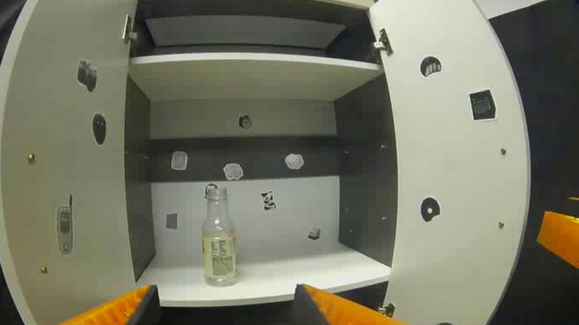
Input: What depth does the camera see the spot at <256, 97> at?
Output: 66.2cm
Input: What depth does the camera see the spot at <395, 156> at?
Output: 47.2cm
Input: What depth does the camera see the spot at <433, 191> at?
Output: 36.7cm
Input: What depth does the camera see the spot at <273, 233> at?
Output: 65.8cm
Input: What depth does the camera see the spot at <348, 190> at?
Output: 66.5cm
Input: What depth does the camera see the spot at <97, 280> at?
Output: 20.5cm
